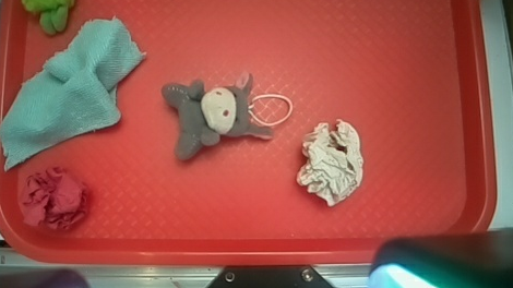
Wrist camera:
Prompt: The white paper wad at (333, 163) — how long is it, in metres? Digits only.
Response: 0.064

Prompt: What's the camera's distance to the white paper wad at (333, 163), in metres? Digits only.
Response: 0.276

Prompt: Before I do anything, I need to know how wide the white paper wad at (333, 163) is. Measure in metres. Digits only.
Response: 0.044

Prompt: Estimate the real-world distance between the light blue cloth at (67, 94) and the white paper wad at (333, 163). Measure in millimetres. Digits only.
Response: 208

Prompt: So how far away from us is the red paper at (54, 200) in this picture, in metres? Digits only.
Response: 0.258

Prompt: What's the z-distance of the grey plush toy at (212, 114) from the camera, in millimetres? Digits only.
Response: 255

